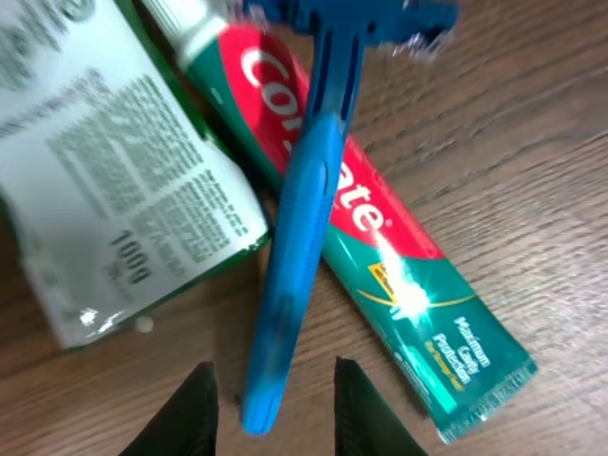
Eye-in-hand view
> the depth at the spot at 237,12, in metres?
Approximately 0.079 metres.
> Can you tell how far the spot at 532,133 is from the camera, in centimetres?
Its depth is about 11.6 centimetres.
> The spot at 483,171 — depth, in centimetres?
Around 11.7 centimetres.
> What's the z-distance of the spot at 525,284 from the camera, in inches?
4.9 inches, roughly.
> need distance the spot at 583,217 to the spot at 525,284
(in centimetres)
About 2.3 centimetres.
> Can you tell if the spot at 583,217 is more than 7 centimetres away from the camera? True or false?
True
